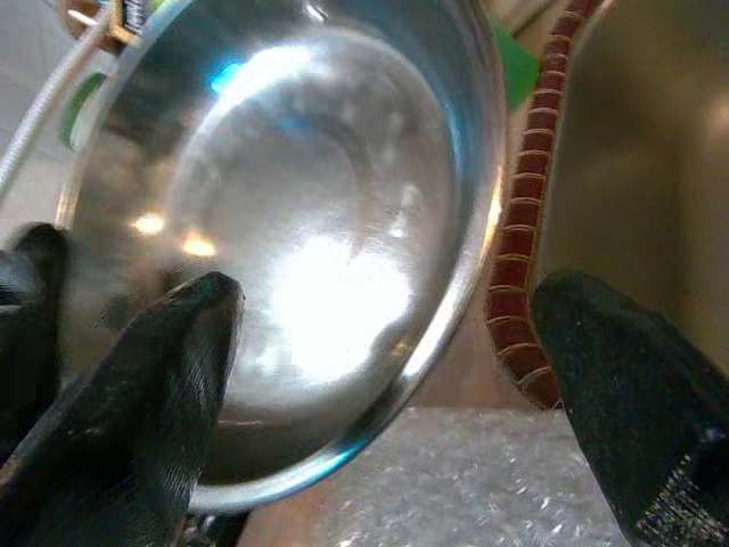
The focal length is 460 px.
Relative to the camera, is the surface at (297, 325) nearer than the surface at (105, 146)?
Yes
Relative to the camera, is the surface at (666, 213) nearer than the surface at (398, 42)?
No
Relative to the camera, is the bowl @ (306, 206) nearer than the surface at (162, 449)?
No
Relative to the camera, is the surface at (515, 431) nearer than the surface at (466, 244)?
No
If I drew a straight line from the surface at (297, 325) to the bowl @ (306, 206), how long would it be? A rough figure will do.
0.04m
